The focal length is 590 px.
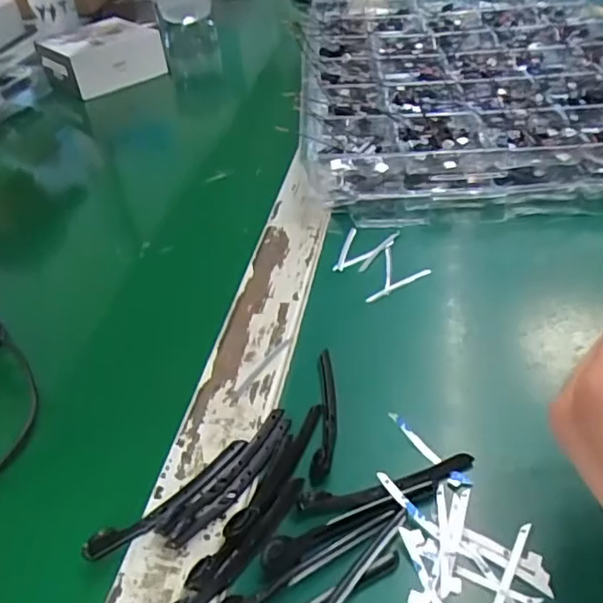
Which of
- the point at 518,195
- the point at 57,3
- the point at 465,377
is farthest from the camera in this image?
the point at 57,3

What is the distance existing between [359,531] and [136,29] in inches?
25.51

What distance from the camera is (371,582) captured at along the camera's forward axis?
20.3 cm

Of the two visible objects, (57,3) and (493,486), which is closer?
(493,486)

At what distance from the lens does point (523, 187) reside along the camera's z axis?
14.74 inches

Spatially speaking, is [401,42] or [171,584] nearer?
[171,584]

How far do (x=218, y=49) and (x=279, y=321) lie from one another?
0.704 metres

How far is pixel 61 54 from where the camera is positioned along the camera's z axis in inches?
24.71

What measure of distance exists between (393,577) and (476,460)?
0.061m

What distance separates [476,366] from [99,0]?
3.339 ft

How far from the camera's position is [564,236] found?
14.48 inches

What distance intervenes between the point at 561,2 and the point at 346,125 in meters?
0.393

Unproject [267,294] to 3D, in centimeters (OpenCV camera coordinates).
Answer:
(-2.0, -0.4, 33.5)

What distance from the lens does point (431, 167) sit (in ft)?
1.260

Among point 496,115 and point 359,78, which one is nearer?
point 496,115

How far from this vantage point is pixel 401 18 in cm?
64.9

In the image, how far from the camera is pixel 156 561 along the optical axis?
217 mm

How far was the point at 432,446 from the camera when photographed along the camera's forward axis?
0.245 meters

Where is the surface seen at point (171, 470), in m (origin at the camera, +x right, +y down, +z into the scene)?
(-0.055, 0.072, 0.248)

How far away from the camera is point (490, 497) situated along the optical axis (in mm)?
227

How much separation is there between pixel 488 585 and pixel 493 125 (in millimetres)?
317

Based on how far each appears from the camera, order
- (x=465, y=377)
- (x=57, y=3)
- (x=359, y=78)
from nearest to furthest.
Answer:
(x=465, y=377) → (x=359, y=78) → (x=57, y=3)

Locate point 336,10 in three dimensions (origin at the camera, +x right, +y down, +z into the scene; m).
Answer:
(0.041, -0.343, 0.690)
